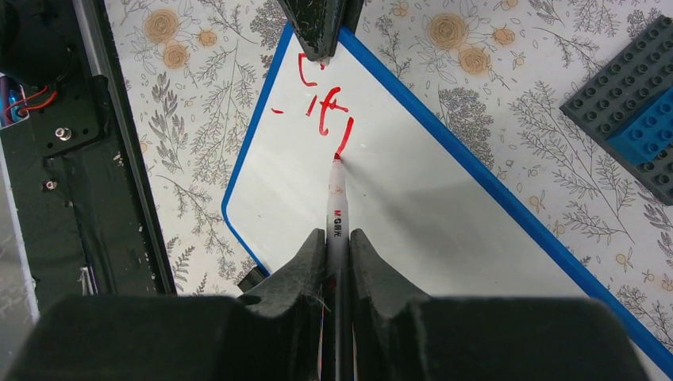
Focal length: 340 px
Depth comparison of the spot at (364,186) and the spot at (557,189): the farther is the spot at (557,189).
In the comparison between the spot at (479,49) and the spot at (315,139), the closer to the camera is the spot at (315,139).
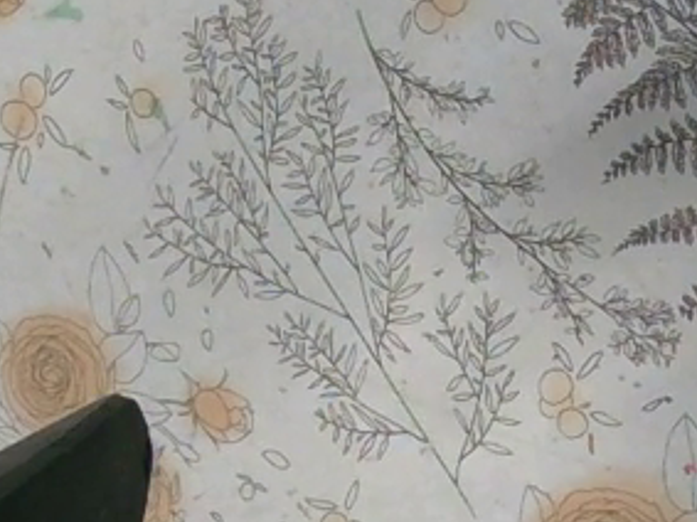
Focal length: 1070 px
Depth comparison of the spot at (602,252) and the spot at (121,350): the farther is the spot at (121,350).
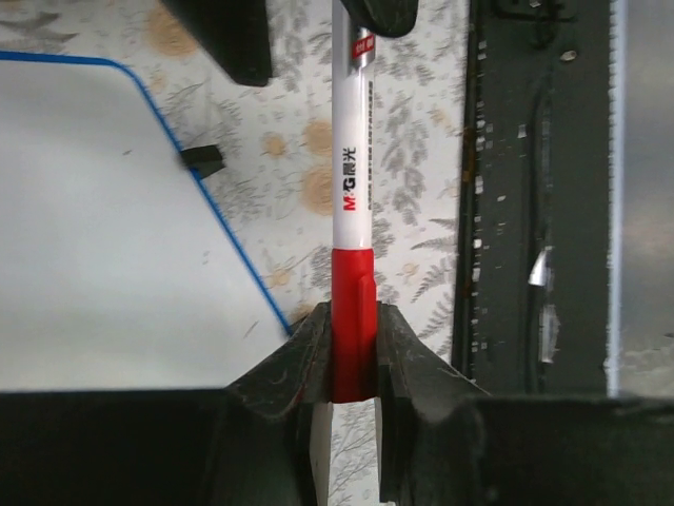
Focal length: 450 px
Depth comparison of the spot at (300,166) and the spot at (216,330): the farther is the spot at (300,166).
